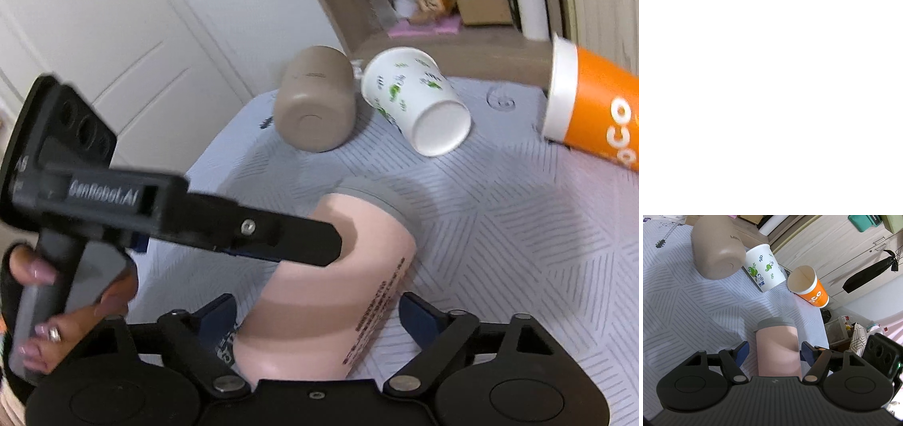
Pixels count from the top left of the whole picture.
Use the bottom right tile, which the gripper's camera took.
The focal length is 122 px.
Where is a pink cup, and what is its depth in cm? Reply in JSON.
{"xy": [779, 347], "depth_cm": 13.6}
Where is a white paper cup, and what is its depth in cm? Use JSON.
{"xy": [764, 267], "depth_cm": 19.9}
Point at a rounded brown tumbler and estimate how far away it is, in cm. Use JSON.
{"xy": [716, 249], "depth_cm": 12.0}
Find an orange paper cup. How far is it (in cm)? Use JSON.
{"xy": [809, 286], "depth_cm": 27.6}
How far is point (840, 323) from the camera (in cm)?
98.1
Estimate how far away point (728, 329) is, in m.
0.165
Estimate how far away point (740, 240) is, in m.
0.147
